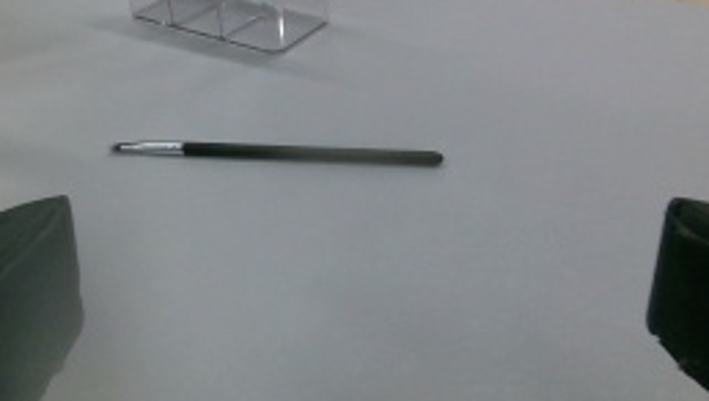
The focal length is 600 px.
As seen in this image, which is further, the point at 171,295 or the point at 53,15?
the point at 53,15

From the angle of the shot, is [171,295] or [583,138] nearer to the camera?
[171,295]

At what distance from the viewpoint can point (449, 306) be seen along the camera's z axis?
7.94 inches

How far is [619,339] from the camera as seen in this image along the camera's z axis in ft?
0.63

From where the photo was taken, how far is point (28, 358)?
72mm

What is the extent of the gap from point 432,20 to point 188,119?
0.17m

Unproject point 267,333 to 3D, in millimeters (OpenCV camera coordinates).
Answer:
(-28, 43, 192)

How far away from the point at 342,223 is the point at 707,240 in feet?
0.53

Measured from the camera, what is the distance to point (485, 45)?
0.35 meters

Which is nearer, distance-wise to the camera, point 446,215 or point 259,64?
point 446,215

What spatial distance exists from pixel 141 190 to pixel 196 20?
153 mm

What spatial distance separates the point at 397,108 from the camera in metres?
0.30

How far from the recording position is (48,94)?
1.022 feet

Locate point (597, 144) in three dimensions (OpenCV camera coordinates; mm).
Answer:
(108, -25, 273)

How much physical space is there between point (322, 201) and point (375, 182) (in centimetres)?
2.5

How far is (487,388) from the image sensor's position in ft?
0.58

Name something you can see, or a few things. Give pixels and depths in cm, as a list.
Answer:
- thin brush (278, 155): 26.6 cm

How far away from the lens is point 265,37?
0.34 meters
